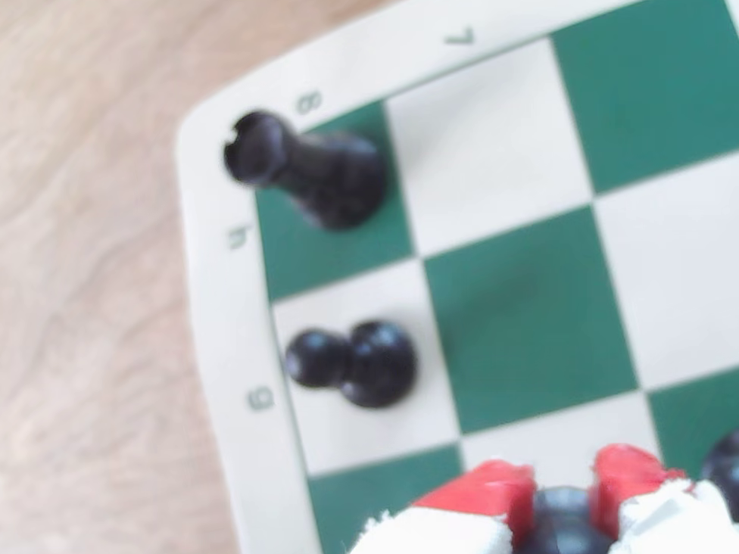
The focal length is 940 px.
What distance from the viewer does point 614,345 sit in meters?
0.170

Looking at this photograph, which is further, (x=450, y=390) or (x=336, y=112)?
(x=336, y=112)

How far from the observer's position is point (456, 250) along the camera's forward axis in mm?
188

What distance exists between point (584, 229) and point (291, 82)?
80 millimetres

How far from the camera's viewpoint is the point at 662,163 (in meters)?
0.170

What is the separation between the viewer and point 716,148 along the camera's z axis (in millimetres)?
165

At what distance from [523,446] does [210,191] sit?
0.321 feet

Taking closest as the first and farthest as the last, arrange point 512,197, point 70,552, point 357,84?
1. point 512,197
2. point 357,84
3. point 70,552

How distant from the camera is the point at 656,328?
167mm

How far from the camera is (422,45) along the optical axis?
19.9 centimetres

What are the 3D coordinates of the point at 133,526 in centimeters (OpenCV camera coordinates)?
(-6.2, 6.3, 22.2)

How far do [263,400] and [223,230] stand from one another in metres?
0.042

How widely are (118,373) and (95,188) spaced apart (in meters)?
0.051

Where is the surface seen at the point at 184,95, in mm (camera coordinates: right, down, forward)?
(-49, -47, 232)

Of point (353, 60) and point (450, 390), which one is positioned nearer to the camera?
point (450, 390)

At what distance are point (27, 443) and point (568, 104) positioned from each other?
0.572 feet

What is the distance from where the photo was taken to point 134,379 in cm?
22.7

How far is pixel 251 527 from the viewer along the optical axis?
0.668 ft

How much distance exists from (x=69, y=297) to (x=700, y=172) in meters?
0.166

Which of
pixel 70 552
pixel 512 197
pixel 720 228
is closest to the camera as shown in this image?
pixel 720 228

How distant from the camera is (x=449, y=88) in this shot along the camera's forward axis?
0.638 feet

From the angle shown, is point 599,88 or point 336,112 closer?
point 599,88

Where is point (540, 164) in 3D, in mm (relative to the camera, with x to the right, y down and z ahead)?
(34, -22, 182)
